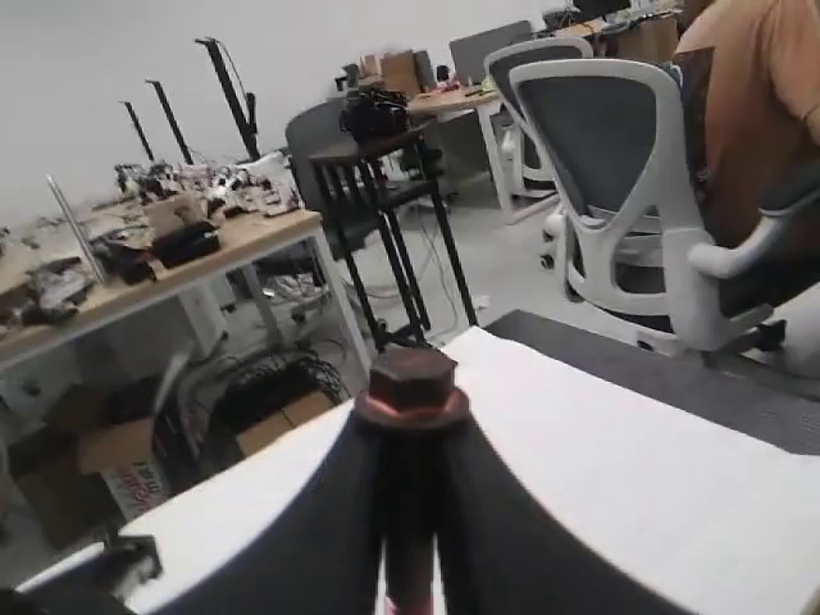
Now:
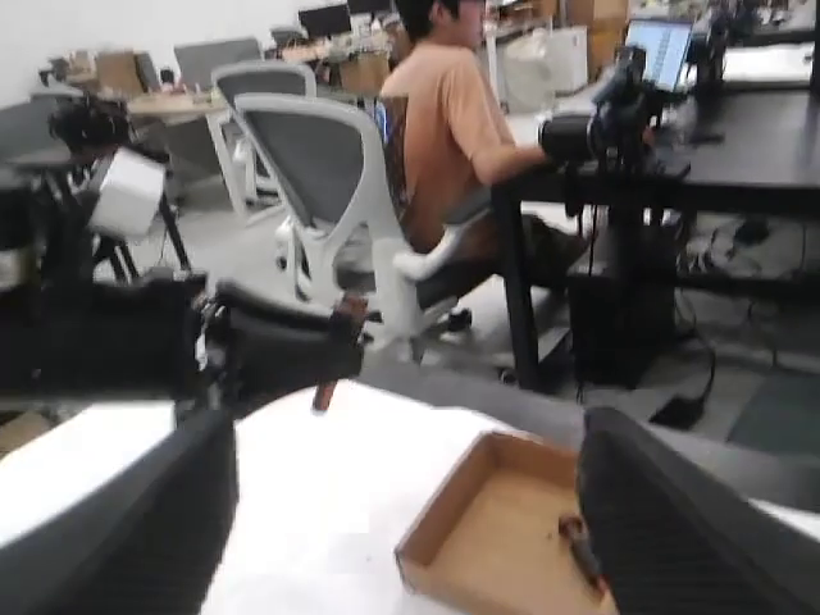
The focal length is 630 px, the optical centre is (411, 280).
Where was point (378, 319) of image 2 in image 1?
[666, 326]
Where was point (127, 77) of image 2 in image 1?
[407, 77]
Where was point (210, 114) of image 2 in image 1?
[481, 106]
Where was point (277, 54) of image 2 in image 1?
[550, 34]
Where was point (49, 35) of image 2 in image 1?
[344, 45]
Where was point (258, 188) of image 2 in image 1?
[526, 179]
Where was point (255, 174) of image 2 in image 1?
[523, 166]
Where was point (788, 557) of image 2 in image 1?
on the gripper
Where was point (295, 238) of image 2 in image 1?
[567, 228]
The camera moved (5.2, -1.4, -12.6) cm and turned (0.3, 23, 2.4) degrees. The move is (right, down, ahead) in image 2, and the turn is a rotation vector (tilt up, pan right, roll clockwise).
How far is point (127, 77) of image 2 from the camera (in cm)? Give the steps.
In image 1: (407, 77)
Lens distortion: small
Corrected for the turn = (407, 77) rotated by (-0.3, -23, -2.4) degrees = (129, 68)
Parallax in y = 68 - 77 = -9 px, too small to triangulate
Estimated depth: about 429.0 cm
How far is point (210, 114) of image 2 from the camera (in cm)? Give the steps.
In image 1: (481, 106)
Lens distortion: small
Corrected for the turn = (481, 106) rotated by (-0.3, -23, -2.4) degrees = (215, 105)
Parallax in y = 105 - 114 = -9 px, too small to triangulate
Estimated depth: about 339.7 cm
